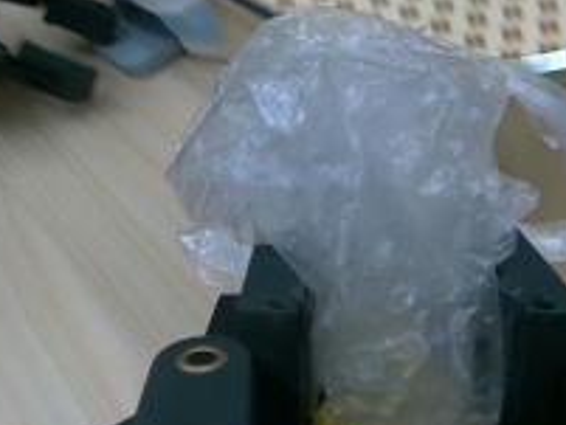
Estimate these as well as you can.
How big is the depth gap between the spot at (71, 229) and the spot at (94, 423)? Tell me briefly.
Around 67 mm, I think.
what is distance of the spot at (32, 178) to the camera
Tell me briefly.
323 mm, roughly.
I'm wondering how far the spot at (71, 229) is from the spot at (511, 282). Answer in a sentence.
That's roughly 252 mm.
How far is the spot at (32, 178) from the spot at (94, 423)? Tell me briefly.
About 146 mm apart.
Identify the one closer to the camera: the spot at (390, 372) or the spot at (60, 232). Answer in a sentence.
The spot at (390, 372) is in front.
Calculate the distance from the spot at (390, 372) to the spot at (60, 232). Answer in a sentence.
The distance is about 243 mm.
